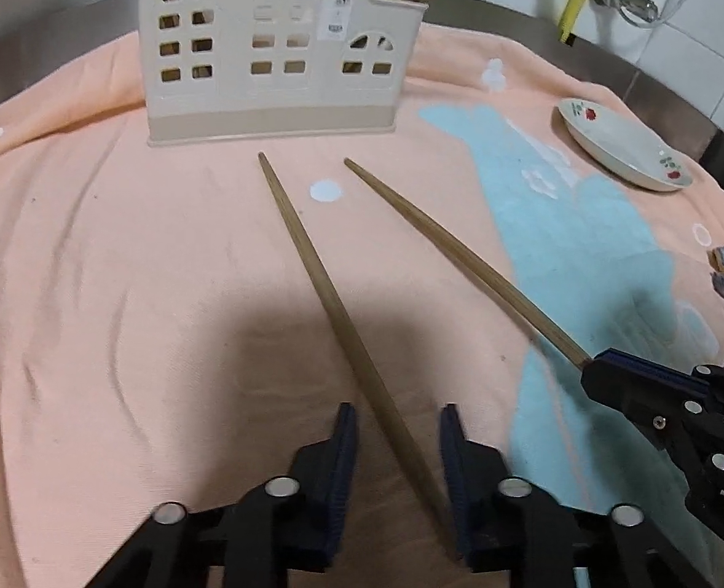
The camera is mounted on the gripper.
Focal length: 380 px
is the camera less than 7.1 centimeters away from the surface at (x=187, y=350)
no
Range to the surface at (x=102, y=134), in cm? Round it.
24 centimeters or so.
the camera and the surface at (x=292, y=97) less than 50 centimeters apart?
yes
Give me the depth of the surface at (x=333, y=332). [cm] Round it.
It's roughly 15 centimeters from the lens.
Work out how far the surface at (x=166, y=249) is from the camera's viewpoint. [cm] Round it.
Looks like 17 centimeters.
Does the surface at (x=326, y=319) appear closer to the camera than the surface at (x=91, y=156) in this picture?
yes
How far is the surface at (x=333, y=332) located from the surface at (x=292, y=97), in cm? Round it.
Somewhere around 17 centimeters.
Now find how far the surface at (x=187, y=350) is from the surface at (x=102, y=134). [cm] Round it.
Around 23 centimeters.
